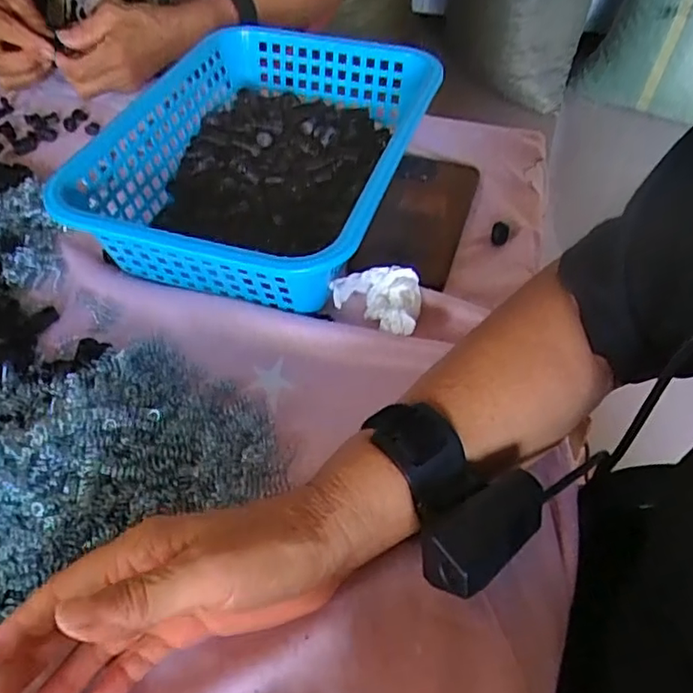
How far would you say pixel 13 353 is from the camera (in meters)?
0.404

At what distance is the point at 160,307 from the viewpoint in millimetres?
438

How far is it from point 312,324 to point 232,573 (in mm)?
214

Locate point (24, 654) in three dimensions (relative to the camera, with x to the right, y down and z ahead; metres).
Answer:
(-0.141, 0.135, 0.255)

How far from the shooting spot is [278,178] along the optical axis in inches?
19.40

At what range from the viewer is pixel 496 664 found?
270 mm

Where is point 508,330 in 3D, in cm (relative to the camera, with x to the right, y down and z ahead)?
(9.3, -0.9, 33.6)

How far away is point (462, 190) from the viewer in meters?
0.527

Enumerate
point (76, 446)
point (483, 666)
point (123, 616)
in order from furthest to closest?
point (76, 446), point (483, 666), point (123, 616)

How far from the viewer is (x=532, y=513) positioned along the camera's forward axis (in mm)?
298

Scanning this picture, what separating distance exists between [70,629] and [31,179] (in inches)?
16.96

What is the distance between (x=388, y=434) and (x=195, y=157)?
0.326 meters

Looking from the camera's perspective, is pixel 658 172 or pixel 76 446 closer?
pixel 658 172

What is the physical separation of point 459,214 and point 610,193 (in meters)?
1.342

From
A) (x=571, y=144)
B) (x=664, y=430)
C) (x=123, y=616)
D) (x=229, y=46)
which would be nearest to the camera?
(x=123, y=616)

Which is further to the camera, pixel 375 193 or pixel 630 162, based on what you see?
pixel 630 162

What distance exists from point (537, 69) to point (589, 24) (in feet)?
0.550

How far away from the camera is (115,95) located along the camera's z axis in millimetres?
630

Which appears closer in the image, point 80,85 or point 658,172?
point 658,172

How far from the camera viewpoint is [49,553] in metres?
0.306

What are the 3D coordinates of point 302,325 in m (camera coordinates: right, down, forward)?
(-0.030, -0.015, 0.412)

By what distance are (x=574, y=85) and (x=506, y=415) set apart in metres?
1.558

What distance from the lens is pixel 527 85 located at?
1573 mm
